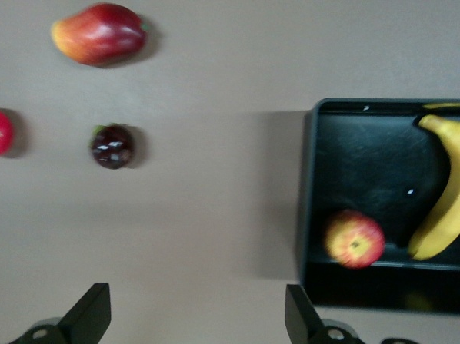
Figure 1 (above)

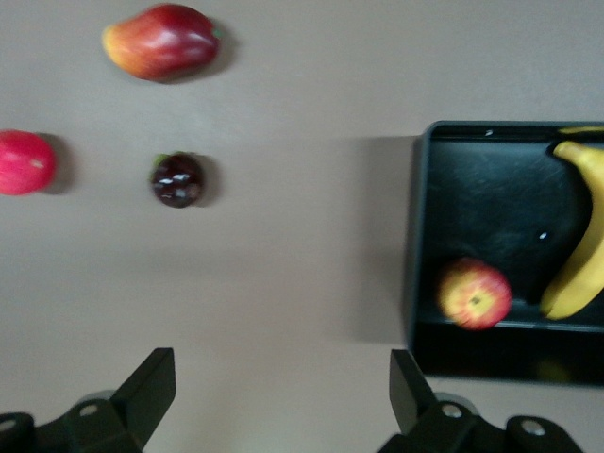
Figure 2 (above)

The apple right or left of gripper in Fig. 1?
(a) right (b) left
a
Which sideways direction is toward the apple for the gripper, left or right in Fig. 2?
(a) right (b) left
a
